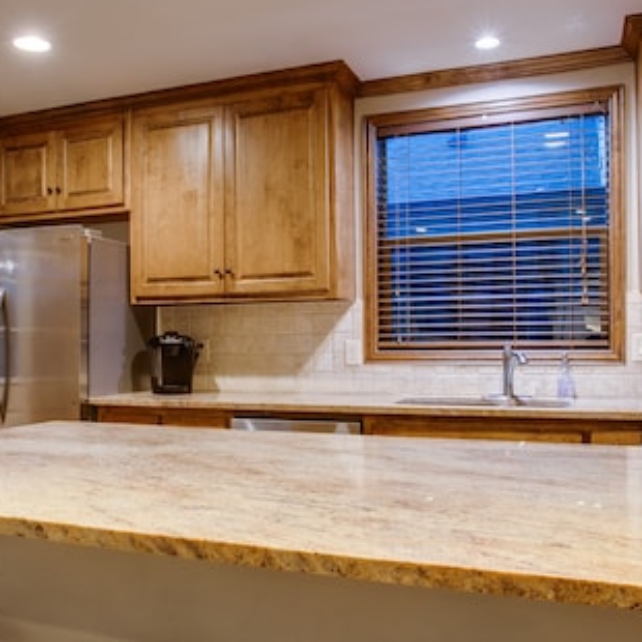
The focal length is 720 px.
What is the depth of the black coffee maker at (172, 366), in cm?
365.0
